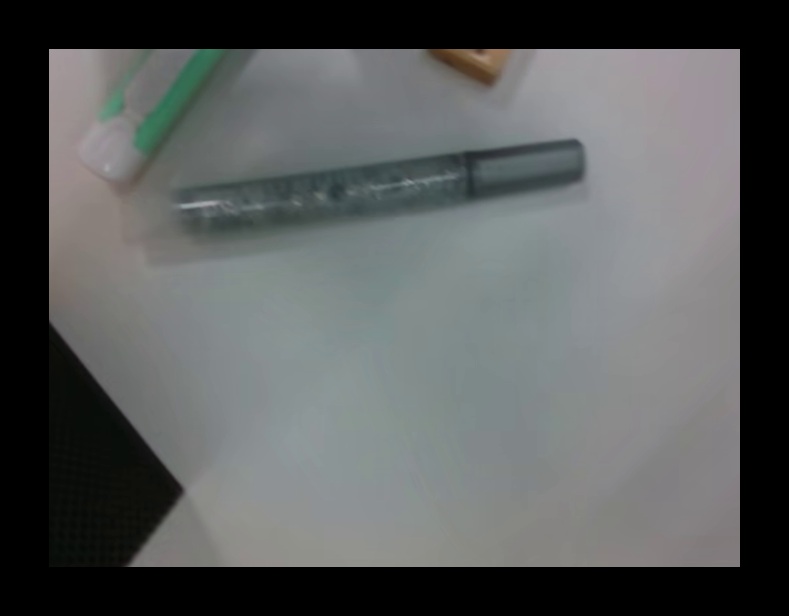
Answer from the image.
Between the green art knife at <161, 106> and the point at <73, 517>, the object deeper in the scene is the green art knife at <161, 106>.
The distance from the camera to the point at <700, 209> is 8 inches.
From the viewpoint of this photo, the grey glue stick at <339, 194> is 7 inches away.
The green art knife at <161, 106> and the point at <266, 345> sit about 3 inches from each other.
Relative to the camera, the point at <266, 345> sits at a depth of 8 inches.
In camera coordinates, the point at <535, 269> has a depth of 8 inches.
